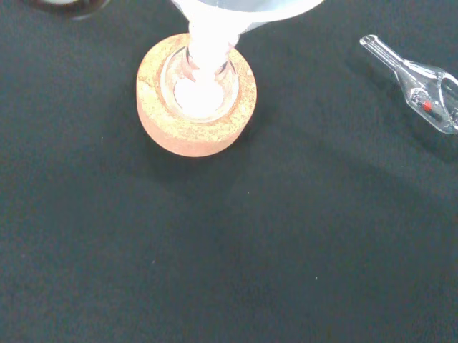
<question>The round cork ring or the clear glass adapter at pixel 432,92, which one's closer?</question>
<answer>round cork ring</answer>
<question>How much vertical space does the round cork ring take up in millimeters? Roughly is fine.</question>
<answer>31</answer>
